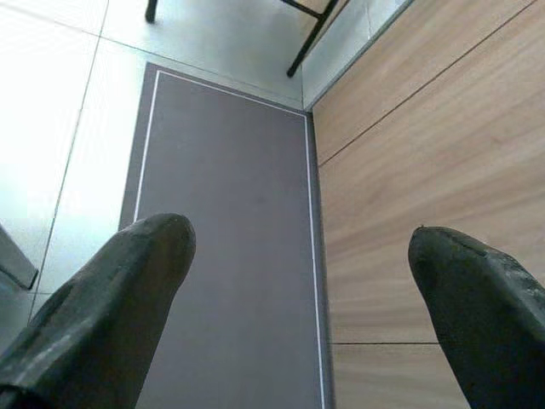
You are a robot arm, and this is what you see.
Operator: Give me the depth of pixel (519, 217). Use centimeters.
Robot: 44.7 cm
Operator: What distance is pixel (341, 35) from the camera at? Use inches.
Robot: 36.7 in
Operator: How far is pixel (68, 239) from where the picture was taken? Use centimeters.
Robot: 63.6 cm
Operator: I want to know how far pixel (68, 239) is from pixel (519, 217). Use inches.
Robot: 28.5 in
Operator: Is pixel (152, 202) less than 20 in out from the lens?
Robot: no
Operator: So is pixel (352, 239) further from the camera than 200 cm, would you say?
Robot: no
